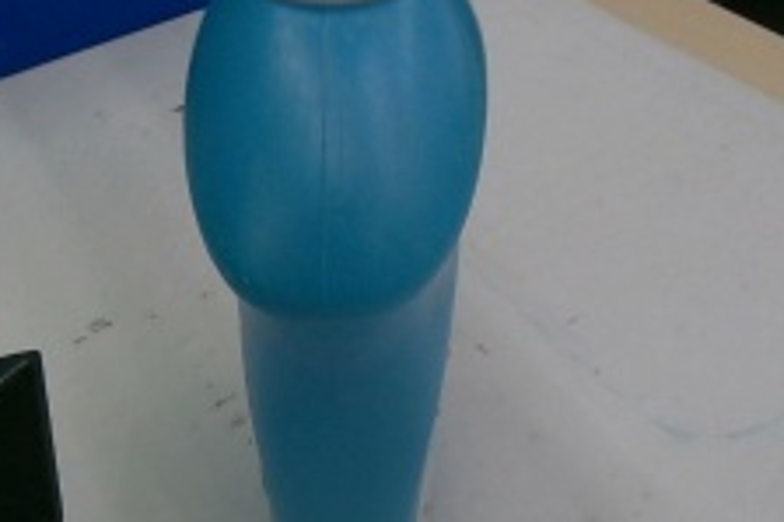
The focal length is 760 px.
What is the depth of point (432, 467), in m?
0.260
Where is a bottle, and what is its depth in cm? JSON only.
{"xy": [341, 264], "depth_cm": 11.7}
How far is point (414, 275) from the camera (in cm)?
12.2
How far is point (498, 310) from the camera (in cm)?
30.4
